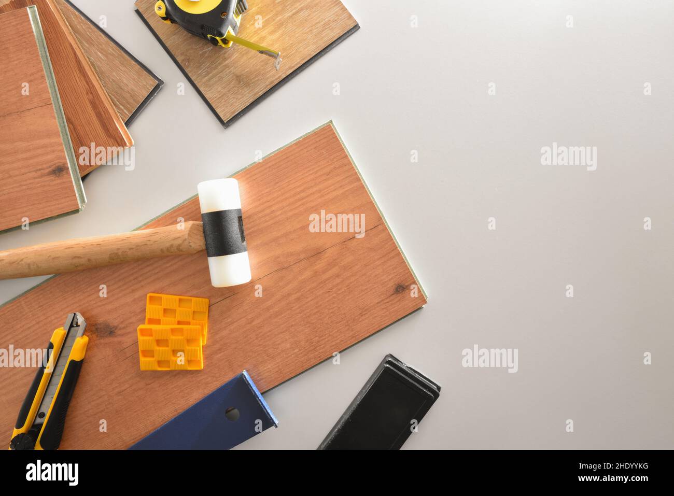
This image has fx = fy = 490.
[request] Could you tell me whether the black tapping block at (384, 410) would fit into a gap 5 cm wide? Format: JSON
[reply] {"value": false}
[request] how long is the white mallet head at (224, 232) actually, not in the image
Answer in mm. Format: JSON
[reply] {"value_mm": 92}
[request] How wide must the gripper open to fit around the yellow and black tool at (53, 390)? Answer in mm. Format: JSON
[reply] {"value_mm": 38}
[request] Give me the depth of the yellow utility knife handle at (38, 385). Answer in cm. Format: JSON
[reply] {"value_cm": 44.7}
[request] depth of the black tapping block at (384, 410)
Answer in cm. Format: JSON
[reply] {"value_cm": 46.6}
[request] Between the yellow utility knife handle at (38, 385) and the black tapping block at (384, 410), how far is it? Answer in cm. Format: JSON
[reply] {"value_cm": 31.8}
